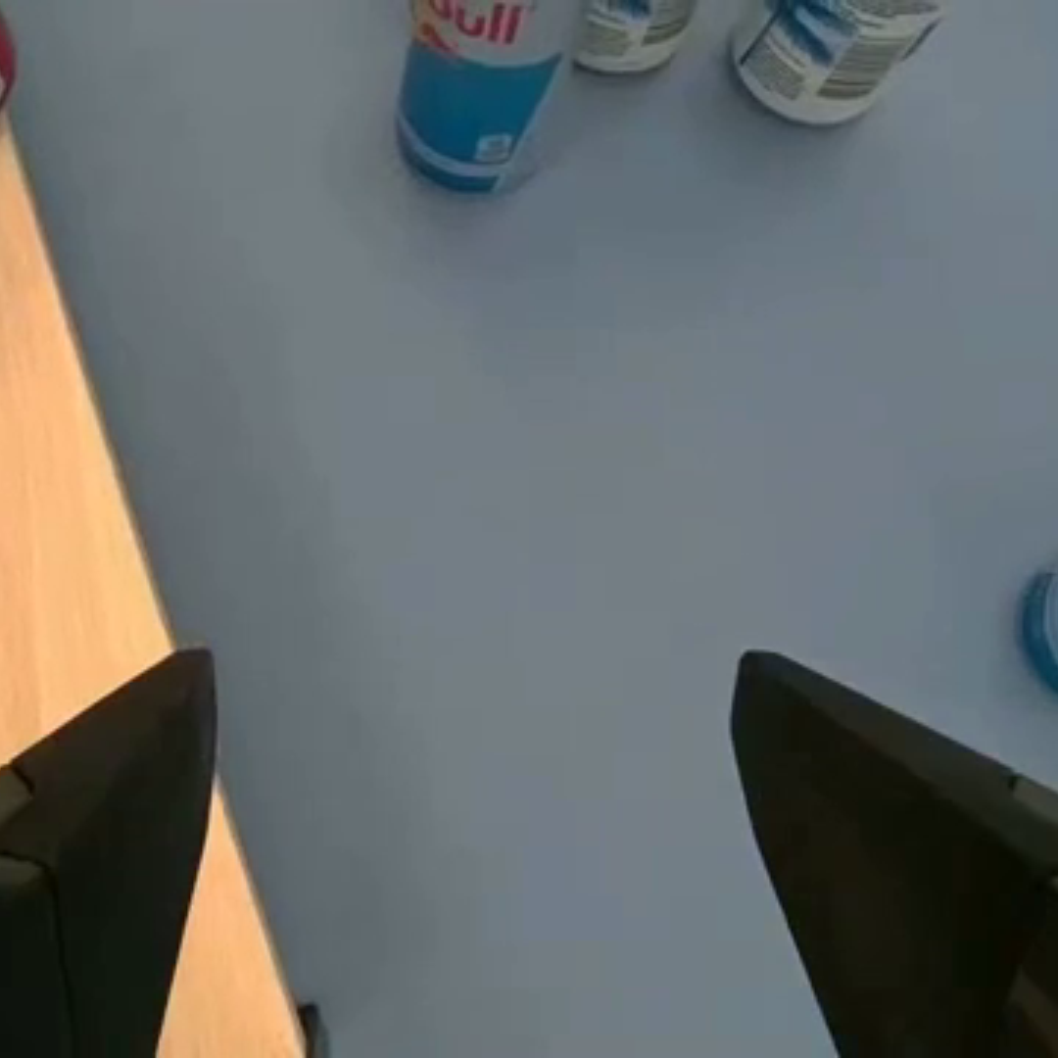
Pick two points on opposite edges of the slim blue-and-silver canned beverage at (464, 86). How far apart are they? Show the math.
True span ≈ 4.5 cm
Opposite edges: (403, 76), (548, 100)
Span in the image = sqrt((548 - 403)^2 + (100 - 76)^2) = 147 px
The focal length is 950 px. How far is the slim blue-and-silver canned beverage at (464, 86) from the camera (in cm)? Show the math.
Distance from the camera = focal length * true span / span in the image = 950 * 4.5 / 147 = 29.1 cm
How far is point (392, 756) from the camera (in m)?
0.282
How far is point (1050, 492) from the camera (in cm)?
31.4
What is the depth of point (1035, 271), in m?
0.333
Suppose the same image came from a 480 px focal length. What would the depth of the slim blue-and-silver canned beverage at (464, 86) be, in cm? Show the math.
Distance from the camera = focal length * true span / span in the image = 480 * 4.5 / 147 = 14.7 cm
